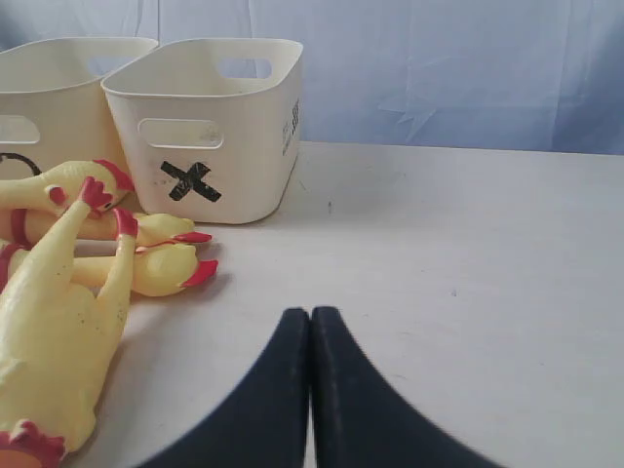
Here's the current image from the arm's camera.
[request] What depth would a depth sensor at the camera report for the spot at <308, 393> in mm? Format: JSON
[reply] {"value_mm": 95}
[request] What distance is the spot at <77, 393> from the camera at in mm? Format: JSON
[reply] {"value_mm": 288}
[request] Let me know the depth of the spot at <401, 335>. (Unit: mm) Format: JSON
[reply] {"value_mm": 368}
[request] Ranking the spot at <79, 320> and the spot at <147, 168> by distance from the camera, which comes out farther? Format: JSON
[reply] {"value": "spot at <147, 168>"}
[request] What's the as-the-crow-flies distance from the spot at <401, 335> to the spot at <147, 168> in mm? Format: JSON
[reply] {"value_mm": 288}
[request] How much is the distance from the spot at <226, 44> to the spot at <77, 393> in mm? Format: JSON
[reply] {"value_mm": 475}
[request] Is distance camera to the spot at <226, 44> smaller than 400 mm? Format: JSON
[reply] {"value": false}
